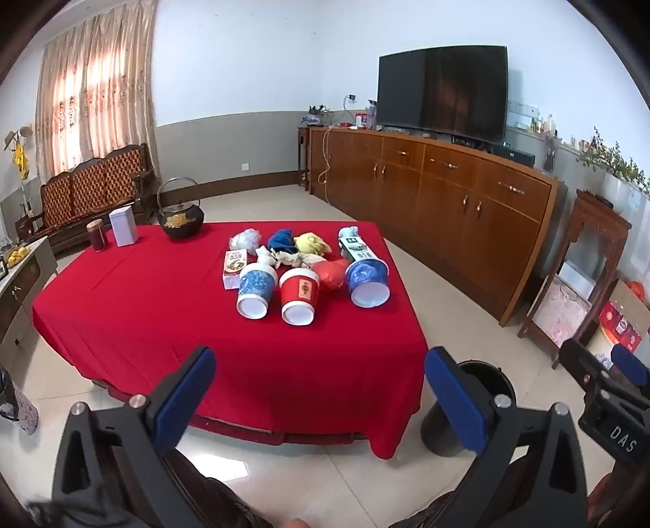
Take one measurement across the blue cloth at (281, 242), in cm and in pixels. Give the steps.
Real size ~ 6.4 cm
Endpoints: (268, 248), (292, 239)
Size in the image = sqrt((292 - 268)**2 + (248 - 239)**2) = 26 px
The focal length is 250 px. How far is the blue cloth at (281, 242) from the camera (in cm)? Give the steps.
Depth = focal length * real size / size in the image = 250 * 6.4 / 26 = 61.5 cm
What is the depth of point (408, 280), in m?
1.333
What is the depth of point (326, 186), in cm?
231.9
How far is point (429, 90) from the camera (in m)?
1.233
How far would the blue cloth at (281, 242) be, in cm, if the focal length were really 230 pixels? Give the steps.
Depth = focal length * real size / size in the image = 230 * 6.4 / 26 = 56.6 cm
